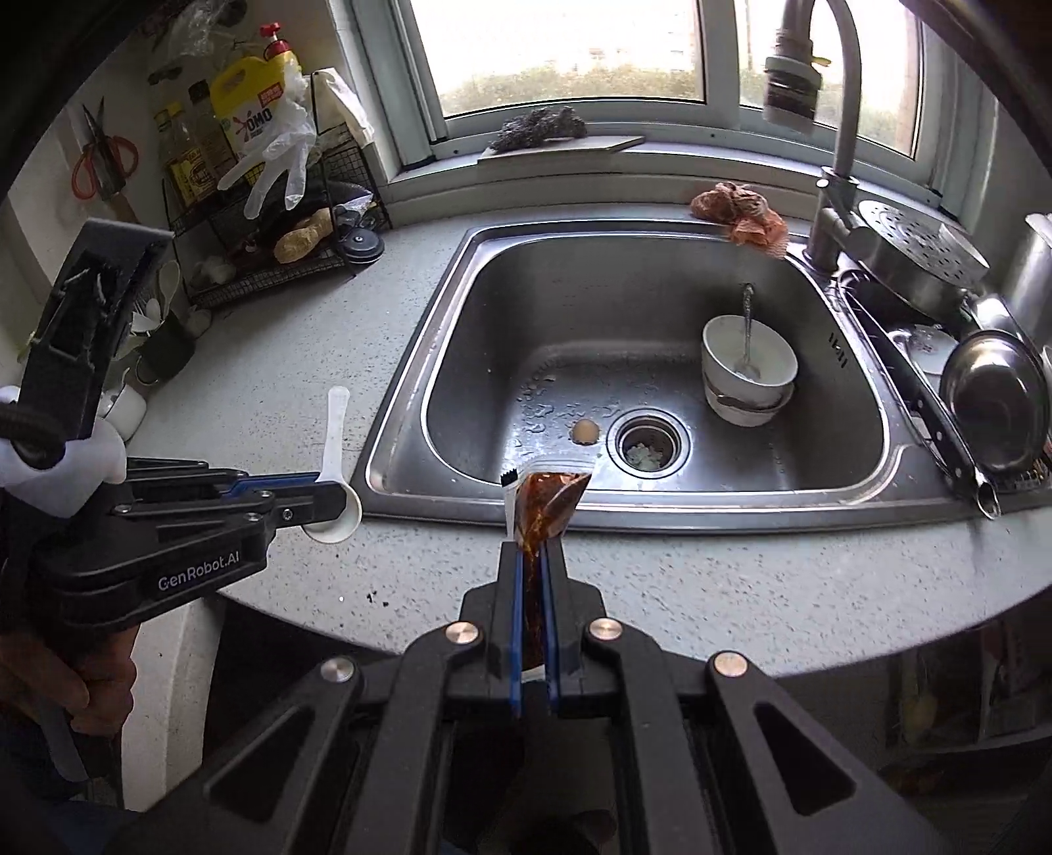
With the camera at the origin and axes x right, y down, z forward, what are the coordinates of the drain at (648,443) in millimeters? (154, -7, 496)
